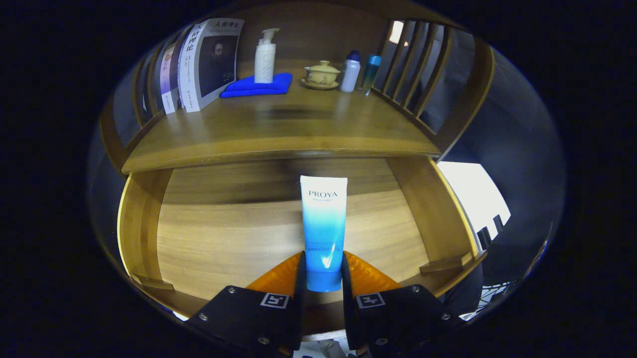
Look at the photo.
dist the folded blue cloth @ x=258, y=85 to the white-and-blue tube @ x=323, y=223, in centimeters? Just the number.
30.7
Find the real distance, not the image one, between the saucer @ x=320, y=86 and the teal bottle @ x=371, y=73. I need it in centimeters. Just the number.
14.1
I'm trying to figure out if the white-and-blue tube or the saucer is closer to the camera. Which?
white-and-blue tube
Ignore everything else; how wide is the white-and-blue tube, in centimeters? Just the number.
3.1
